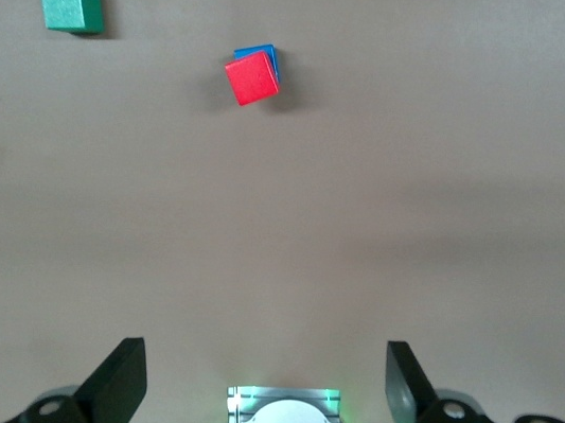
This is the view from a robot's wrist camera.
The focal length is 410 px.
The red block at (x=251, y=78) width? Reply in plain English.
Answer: The red block at (x=251, y=78) has a width of 50 mm.
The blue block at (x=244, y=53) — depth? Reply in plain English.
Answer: The estimated depth of the blue block at (x=244, y=53) from the camera is 509 mm.
